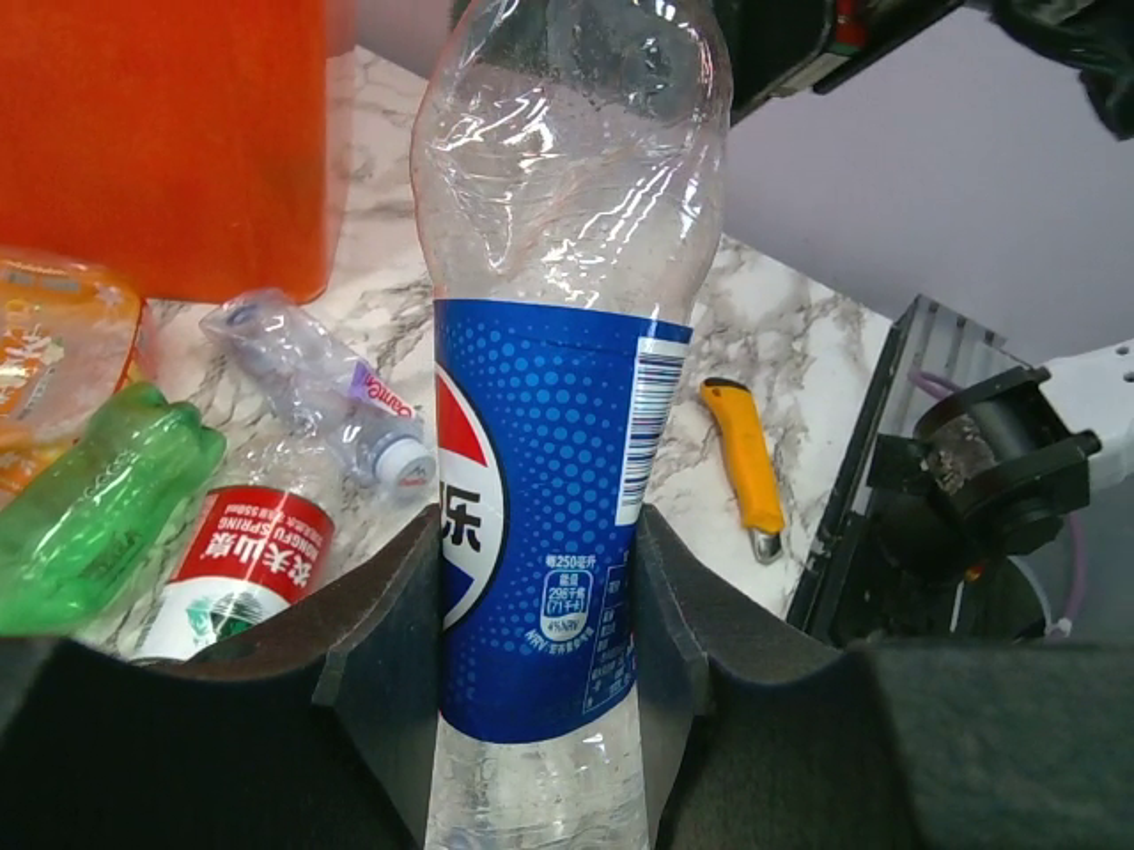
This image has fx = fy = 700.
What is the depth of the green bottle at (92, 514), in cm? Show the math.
Physical size ≈ 6.0 cm
Endpoints: (45, 469), (139, 560)
Apparent size = √((139 − 45)² + (560 − 469)²) = 131 px
Depth = focal length × physical size / apparent size = 700 × 6.0 / 131 = 32.1 cm
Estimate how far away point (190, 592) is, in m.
0.30
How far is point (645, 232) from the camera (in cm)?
11.7
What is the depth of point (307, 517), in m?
0.34
